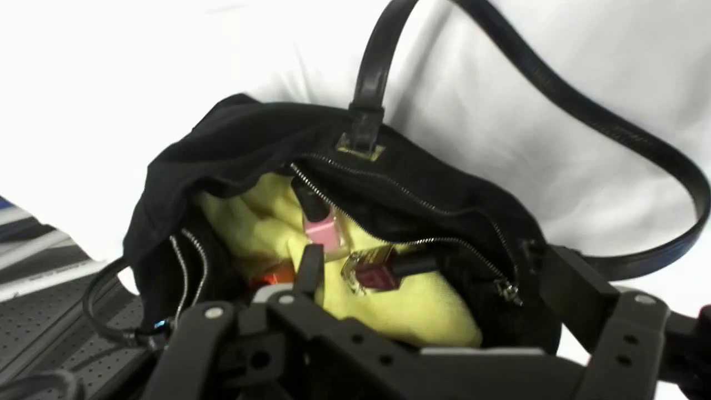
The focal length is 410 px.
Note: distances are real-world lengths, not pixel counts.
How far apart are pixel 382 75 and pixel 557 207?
188 mm

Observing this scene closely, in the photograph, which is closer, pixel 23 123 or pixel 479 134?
pixel 479 134

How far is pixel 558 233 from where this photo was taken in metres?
0.316

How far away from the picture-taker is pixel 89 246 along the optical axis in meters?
0.458

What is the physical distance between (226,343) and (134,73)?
14.11 inches

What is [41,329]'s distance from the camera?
84.1 cm

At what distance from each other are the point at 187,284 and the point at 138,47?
24.4 centimetres

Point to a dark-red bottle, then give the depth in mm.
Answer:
[378,274], 309 mm

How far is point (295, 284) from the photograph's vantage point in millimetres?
128

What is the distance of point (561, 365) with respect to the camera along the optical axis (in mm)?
91

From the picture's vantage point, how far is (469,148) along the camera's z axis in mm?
313

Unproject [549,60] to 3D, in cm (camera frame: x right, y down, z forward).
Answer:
(12.9, -9.5, 27.4)

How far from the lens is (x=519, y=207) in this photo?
23.0cm

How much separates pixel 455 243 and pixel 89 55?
1.229ft

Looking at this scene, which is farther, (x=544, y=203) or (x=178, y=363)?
(x=544, y=203)

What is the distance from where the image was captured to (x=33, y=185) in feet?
1.498

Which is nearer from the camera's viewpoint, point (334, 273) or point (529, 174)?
point (529, 174)

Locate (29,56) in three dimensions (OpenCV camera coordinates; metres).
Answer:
(-0.328, -0.146, 0.408)

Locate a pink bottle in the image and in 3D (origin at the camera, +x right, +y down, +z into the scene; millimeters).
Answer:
[324,230], at (-25, 21, 308)
